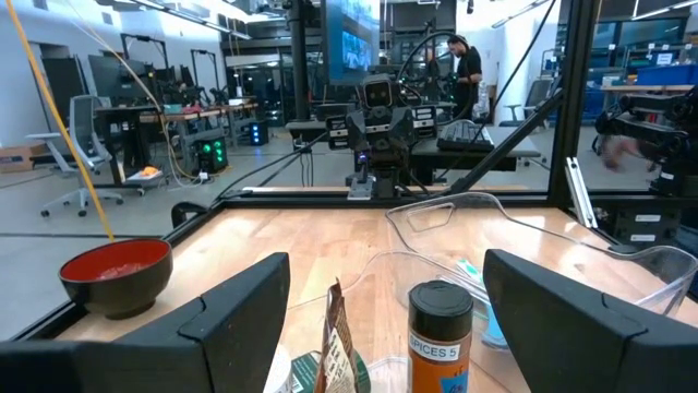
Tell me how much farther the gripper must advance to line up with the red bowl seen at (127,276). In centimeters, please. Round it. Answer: 23 cm in the pointing direction.
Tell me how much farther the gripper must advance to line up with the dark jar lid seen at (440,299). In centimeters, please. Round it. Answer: 11 cm in the pointing direction.
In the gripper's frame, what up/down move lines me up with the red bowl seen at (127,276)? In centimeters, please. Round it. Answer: Shift 15 cm down.
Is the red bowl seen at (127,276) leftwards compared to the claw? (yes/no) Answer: yes
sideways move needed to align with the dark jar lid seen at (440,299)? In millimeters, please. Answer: Close to 51 mm right.
